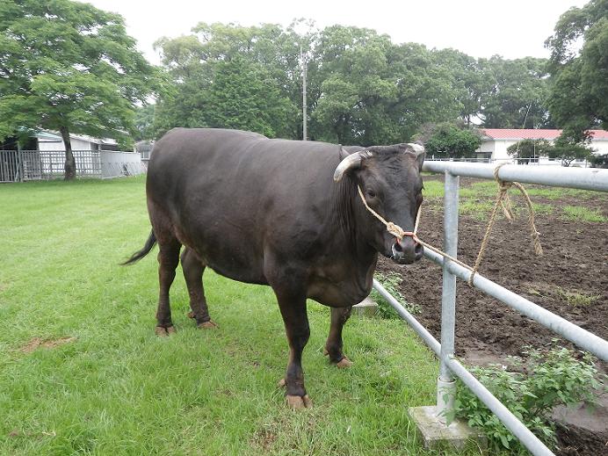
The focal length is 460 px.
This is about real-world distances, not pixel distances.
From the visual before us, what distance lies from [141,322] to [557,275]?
494 centimetres

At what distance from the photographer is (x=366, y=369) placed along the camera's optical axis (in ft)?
11.3

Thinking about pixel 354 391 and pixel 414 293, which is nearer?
pixel 354 391

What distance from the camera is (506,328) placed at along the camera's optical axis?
14.1 ft

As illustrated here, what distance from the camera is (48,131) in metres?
27.1

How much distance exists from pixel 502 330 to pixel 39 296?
192 inches

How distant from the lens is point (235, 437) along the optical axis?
269cm

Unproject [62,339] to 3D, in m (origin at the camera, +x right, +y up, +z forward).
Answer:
(-2.15, -1.00, 4.15)

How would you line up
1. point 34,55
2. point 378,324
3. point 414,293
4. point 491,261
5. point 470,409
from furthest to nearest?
point 34,55, point 491,261, point 414,293, point 378,324, point 470,409

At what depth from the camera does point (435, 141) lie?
3788 centimetres

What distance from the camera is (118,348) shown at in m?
3.95

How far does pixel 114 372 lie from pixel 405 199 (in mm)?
2529

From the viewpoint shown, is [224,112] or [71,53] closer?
[71,53]

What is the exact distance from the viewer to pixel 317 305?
16.2 ft

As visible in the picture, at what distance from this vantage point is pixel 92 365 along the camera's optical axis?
3.60m

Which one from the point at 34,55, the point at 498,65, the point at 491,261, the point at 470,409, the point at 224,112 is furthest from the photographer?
the point at 498,65

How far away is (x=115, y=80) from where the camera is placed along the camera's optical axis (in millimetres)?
23453

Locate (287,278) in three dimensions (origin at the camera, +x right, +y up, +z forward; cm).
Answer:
(-10, -32, 294)

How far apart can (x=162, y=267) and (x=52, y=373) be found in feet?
4.19

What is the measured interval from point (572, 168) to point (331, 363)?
2.45 m

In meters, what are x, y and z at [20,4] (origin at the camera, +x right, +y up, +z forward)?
(-13.67, 10.76, 22.42)

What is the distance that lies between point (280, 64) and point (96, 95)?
2621 cm
